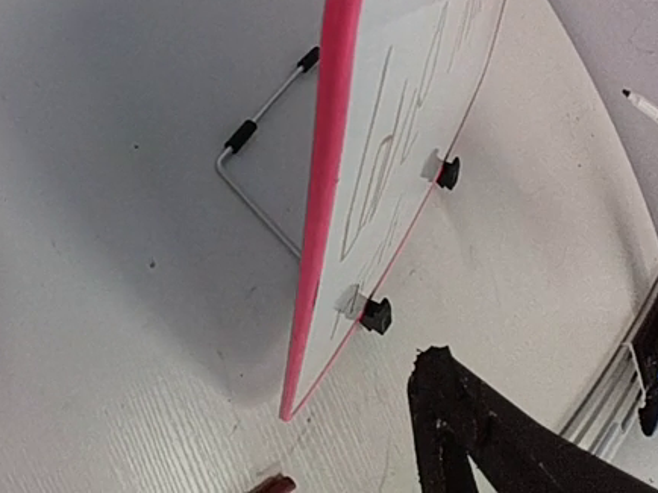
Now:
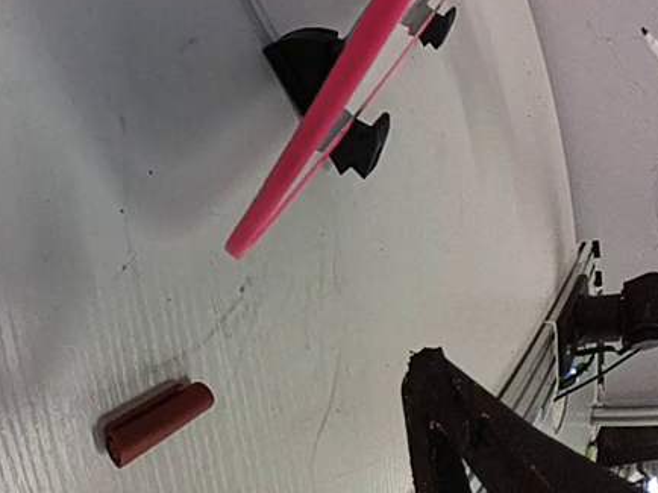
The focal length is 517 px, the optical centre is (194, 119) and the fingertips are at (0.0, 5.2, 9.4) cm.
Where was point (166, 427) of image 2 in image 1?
out of view
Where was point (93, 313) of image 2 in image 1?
[220, 454]
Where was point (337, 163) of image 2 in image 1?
[365, 325]
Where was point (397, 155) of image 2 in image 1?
[425, 288]
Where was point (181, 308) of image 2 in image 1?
[271, 439]
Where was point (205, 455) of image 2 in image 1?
out of view
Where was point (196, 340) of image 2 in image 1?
[283, 454]
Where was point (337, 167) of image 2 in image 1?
[366, 327]
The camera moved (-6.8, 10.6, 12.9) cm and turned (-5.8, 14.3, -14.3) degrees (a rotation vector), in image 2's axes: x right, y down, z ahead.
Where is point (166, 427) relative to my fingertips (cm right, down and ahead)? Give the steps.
In image 1: out of view, so can't triangulate
Depth ≈ 15.1 cm
Right of the camera ≈ -1.0 cm
Down from the camera ≈ 10.2 cm
From the fingertips = (right, down, depth) - fingertips = (-1.0, 10.2, 15.1) - (0.0, 5.2, 9.4) = (-1.0, 5.0, 5.7) cm
Between the fingers? no
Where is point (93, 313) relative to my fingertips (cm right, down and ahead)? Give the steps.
In image 1: (220, 454)
Lens distortion: too large to triangulate
Depth ≈ 15.5 cm
Right of the camera ≈ -3.2 cm
Down from the camera ≈ 6.2 cm
From the fingertips = (right, down, depth) - fingertips = (-3.2, 6.2, 15.5) - (0.0, 5.2, 9.4) = (-3.2, 1.0, 6.1) cm
Between the fingers? no
